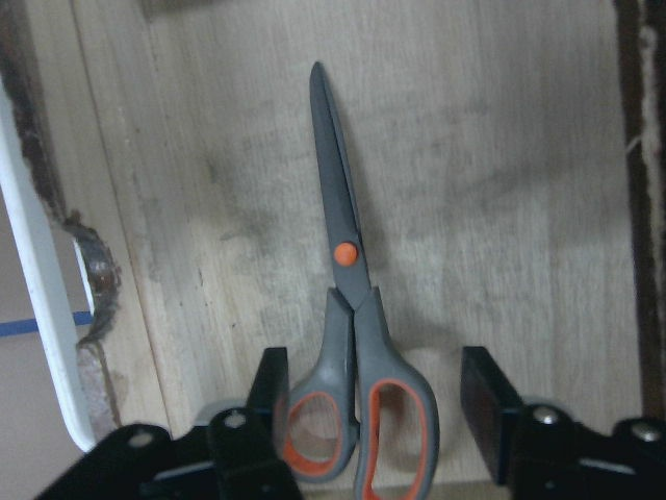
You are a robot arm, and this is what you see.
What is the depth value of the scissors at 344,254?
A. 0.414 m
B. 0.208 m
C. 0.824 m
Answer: B.
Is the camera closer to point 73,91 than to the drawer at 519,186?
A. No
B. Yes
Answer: B.
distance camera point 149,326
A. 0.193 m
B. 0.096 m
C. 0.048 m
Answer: A.
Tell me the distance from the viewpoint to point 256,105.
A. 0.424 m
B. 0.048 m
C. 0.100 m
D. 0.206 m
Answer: D.
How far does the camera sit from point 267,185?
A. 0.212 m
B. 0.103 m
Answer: A.
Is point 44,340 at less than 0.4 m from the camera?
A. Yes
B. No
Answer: A.
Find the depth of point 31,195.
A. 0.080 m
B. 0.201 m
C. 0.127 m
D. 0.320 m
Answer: B.
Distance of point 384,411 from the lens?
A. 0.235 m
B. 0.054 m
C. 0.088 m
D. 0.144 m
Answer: A.
